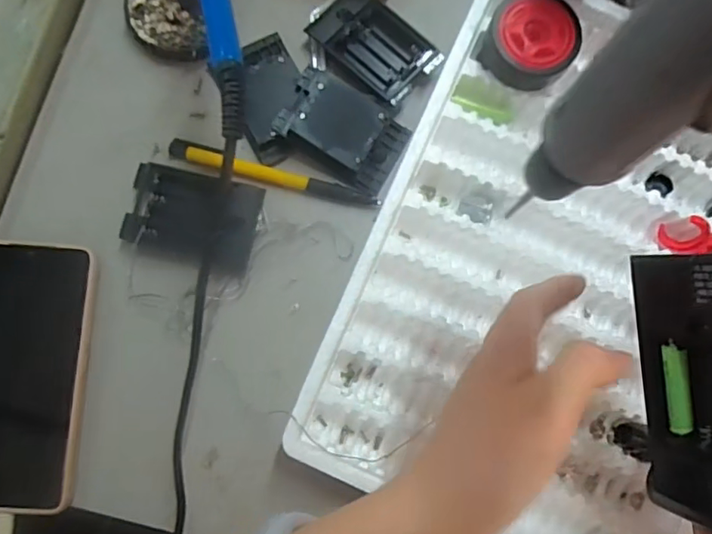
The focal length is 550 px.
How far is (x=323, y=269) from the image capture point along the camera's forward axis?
36.8cm

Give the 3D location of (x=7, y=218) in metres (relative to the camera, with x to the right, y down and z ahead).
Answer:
(-0.227, -0.031, 0.356)

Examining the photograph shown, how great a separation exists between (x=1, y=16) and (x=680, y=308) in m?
0.425

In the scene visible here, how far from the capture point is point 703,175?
1.217ft

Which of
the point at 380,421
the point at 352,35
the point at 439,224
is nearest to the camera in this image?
the point at 380,421

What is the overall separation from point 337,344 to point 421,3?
0.874 ft

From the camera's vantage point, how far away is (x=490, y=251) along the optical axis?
356 millimetres

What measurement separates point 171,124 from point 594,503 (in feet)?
1.219

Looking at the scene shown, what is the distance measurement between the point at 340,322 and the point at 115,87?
0.712 feet

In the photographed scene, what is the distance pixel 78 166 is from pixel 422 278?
23.1cm

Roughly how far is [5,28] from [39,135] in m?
0.067

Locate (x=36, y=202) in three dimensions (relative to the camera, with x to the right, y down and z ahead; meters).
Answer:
(-0.207, -0.041, 0.355)

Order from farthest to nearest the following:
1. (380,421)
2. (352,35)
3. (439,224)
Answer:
1. (352,35)
2. (439,224)
3. (380,421)

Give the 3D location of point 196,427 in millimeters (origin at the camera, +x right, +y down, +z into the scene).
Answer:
(-101, 102, 337)

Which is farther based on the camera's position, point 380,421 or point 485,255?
point 485,255

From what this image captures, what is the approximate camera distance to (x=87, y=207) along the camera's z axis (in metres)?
0.347

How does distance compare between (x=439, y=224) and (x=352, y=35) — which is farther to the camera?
(x=352, y=35)

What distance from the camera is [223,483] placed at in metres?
0.333

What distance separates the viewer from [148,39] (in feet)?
1.215

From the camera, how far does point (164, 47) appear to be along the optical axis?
37.5 cm

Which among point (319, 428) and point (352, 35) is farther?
point (352, 35)

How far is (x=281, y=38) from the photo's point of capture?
397 mm

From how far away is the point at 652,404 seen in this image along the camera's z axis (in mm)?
261
